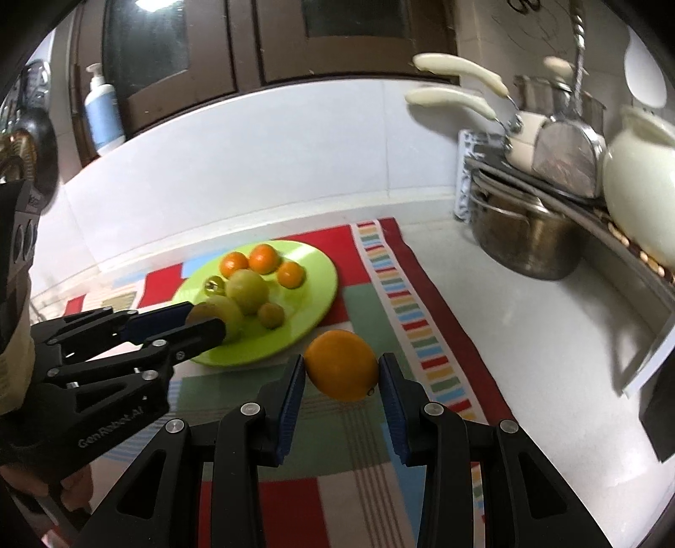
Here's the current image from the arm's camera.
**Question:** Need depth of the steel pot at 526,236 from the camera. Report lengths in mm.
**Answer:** Measured from the camera, the steel pot at 526,236 is 266 millimeters away.

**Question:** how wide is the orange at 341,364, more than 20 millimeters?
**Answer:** yes

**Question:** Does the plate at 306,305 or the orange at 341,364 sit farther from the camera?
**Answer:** Given the plate at 306,305 and the orange at 341,364, the farther one from the lens is the plate.

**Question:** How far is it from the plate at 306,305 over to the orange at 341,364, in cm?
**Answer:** Going straight from the plate at 306,305 to the orange at 341,364 covers 17.2 centimeters.

